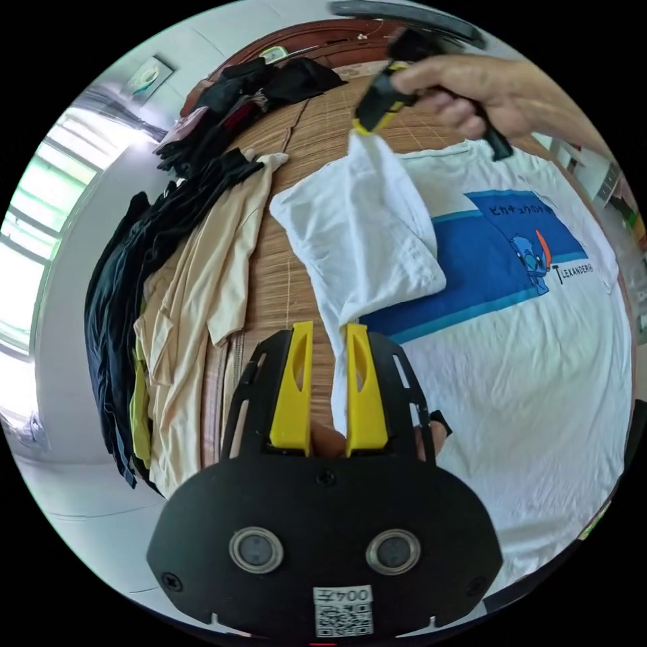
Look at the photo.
Operator: Does the spot at 257,242 lie farther from the camera than the spot at 294,312? Yes or no?
Robot: Yes.
Operator: how far away is the spot at 318,389 from the spot at 257,242
Roughly is fine.
Robot: 28 centimeters.
Operator: Would you say the spot at 386,409 is behind the spot at 245,251, depth-wise, from the camera's view? Yes or no?
Robot: No.
Operator: what is distance of the spot at 318,389 to the camera
Roughly is fine.
Robot: 23 centimeters.
Operator: Range to the spot at 465,280? Roughly is fine.
Robot: 20 centimeters.
Operator: Tell me how far it is between the spot at 245,251 and the spot at 465,280. Roughly is fine.
Robot: 35 centimeters.
Operator: Determine the distance from the spot at 294,312 to the spot at 497,303. Roughly is fine.
Robot: 27 centimeters.
Operator: In this picture, how far from the camera is the spot at 497,303? Roughly is fine.
Robot: 18 centimeters.
